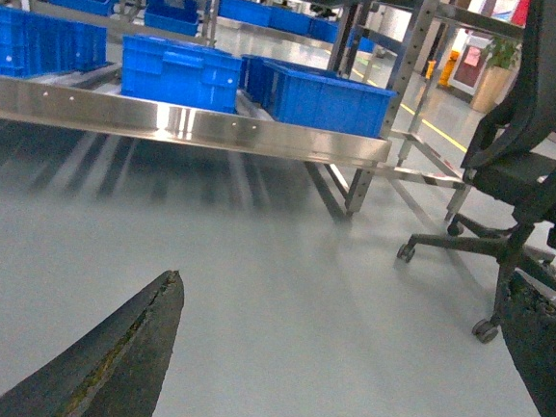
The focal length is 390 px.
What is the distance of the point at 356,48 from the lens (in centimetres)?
175.1

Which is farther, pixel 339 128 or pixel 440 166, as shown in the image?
pixel 440 166

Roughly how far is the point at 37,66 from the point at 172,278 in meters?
1.297

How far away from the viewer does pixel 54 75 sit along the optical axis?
122.6 centimetres

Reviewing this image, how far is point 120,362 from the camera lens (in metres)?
0.071

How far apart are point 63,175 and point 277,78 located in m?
0.792

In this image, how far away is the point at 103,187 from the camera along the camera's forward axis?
4.340ft

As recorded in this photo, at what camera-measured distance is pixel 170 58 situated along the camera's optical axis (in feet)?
3.290

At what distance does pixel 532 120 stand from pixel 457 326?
2.015ft

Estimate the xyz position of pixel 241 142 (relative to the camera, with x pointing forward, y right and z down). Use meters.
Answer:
(1.172, -0.110, -0.200)

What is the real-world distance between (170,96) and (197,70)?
3.98 inches

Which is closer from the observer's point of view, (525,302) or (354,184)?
(525,302)

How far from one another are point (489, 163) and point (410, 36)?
464 mm

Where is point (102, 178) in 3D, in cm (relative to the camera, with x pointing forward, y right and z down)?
(137.8, -61.7, -10.5)

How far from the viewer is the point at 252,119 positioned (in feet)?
3.753

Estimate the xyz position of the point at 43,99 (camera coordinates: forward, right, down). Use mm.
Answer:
(1006, -598, -279)

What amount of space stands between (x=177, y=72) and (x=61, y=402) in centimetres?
106.9

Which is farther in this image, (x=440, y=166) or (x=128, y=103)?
(x=440, y=166)

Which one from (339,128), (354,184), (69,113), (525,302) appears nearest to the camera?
(525,302)

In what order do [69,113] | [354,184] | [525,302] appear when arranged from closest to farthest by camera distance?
[525,302], [69,113], [354,184]

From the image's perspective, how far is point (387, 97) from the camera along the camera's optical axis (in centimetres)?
121.6

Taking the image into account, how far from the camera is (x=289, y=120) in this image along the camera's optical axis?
3.965ft

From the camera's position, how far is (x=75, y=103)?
1030mm
